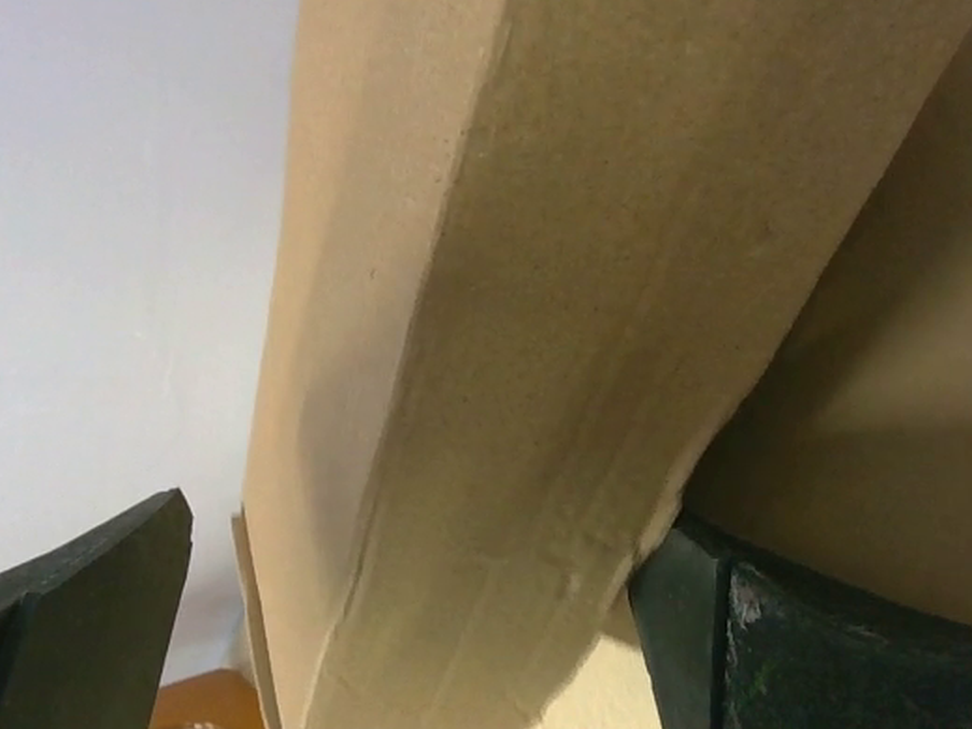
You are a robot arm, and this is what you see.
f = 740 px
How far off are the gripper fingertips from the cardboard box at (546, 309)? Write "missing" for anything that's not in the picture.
6.4 centimeters
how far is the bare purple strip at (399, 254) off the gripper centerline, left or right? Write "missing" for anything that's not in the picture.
missing
